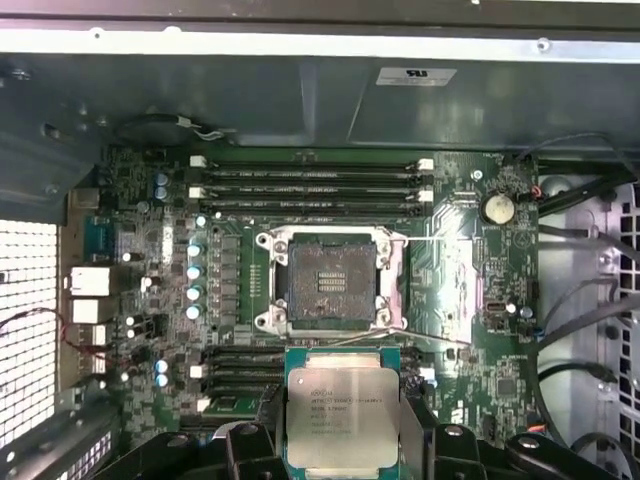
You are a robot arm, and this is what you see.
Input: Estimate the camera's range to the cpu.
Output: 150 mm.
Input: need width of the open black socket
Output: 69 mm.
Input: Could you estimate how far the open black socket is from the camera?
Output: 268 mm.
